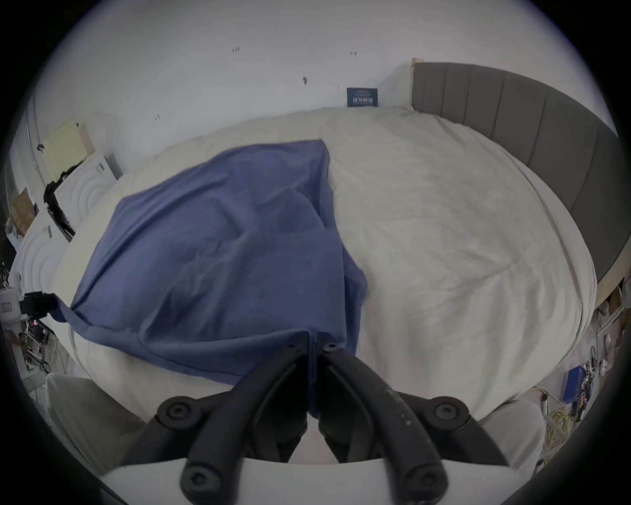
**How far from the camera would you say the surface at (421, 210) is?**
about 22.4 centimetres

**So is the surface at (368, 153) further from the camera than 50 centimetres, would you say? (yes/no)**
no

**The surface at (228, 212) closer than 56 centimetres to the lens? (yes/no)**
yes

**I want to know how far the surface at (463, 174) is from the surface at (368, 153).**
about 19.7 centimetres

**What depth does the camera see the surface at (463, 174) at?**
about 26.9 centimetres

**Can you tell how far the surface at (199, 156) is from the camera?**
about 47.6 centimetres

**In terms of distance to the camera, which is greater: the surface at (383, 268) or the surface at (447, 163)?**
the surface at (447, 163)

